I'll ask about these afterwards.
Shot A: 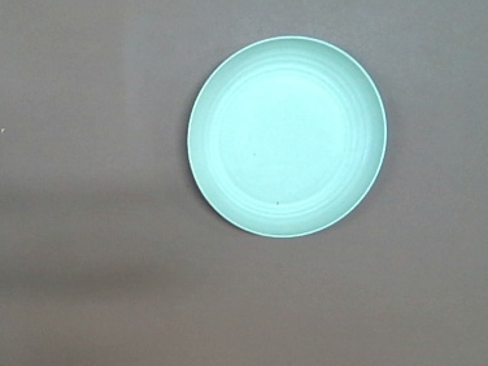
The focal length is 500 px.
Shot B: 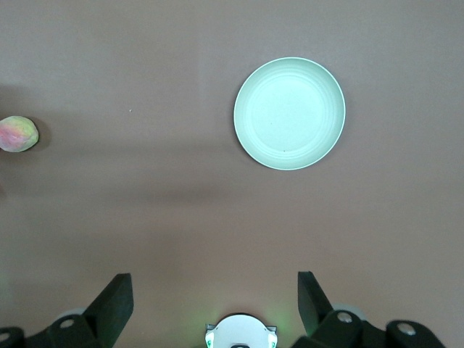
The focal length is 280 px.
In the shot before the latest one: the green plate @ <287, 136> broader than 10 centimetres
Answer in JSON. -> {"result": true}
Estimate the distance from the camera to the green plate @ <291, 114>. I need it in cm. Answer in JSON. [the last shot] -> {"result_cm": 58.4}
